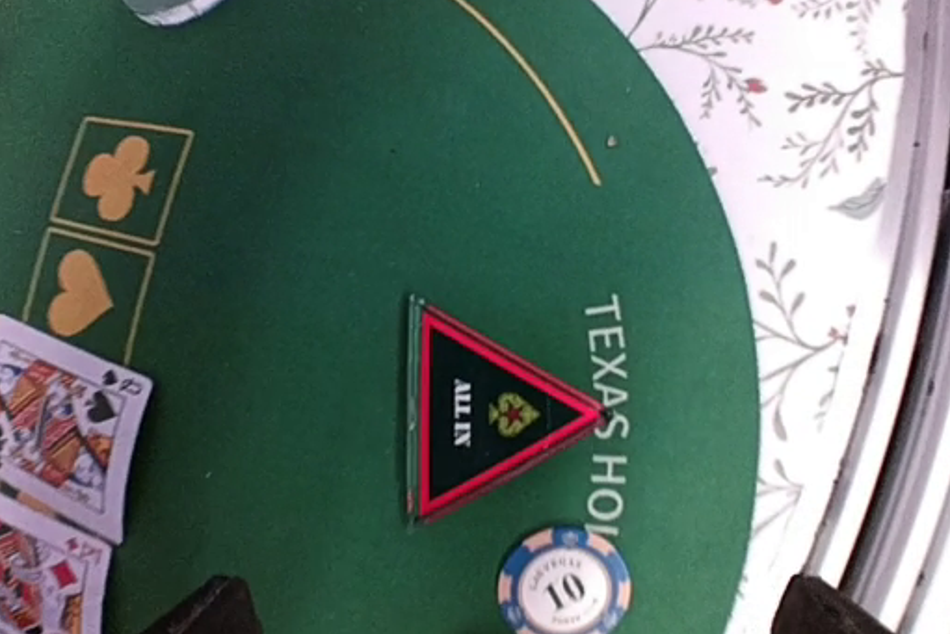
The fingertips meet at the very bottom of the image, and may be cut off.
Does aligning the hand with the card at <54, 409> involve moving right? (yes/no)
No
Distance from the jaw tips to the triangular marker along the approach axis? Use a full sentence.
The triangular marker lies ahead of the gripper tips, along the gripper axis, by 0.089 metres.
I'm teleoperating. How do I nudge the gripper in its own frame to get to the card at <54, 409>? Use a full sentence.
Measured from the fingertips in the end effector's frame, the card at <54, 409> lies 0.164 metres to the left, 0.027 metres down and 0.085 metres forward.
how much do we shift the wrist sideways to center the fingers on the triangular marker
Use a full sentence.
Compared with the fingertips, the triangular marker sits off to the side by 0.007 metres to the left.
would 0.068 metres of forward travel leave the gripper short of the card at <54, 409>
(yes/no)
Yes
